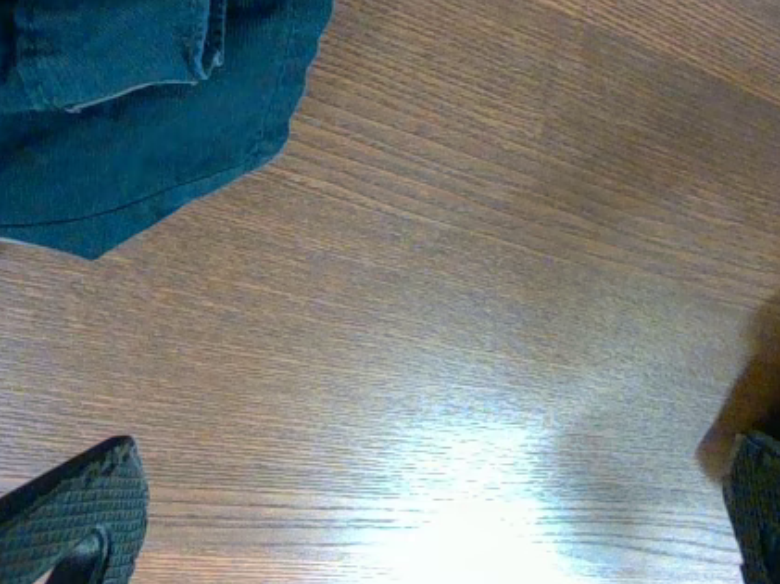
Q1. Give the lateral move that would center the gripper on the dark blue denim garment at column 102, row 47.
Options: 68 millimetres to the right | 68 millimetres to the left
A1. 68 millimetres to the left

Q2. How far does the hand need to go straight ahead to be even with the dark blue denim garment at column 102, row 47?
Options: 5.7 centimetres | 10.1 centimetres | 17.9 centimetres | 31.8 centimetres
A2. 5.7 centimetres

